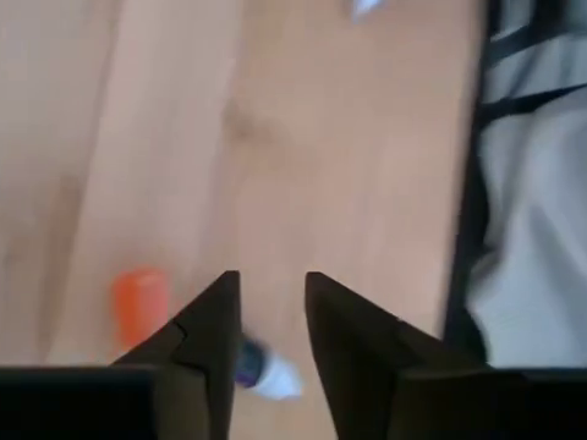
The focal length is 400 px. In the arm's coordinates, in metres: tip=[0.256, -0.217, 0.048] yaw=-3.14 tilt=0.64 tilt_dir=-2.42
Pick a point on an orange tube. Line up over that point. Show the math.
Orange tube: pixel (138, 304)
Where the gripper would land: (195, 278)
Error right in the picture ≈ -0.023 m
Error up in the picture ≈ -0.009 m
Picture right, in the arm's axes = (cos(yaw), sin(yaw)) = (cos(-3.14), sin(-3.14)) = (-1.000, -0.002)
Picture up, in the arm's axes = (-sin(yaw), cos(yaw)) = (0.002, -1.000)
Move = error right * picture right + error up * picture up = -0.023 * (-1.000, -0.002) + (-0.009) * (0.002, -1.000) = (0.023, 0.009) m
Target = tip + move = (0.256, -0.217) + (0.023, 0.009) = (0.279, -0.208) m
Distance to move = sqrt(0.023^2 + 0.009^2) = 0.025 m
Lined up already (within 0.02 m)? 0.025 >= 0.02, so no
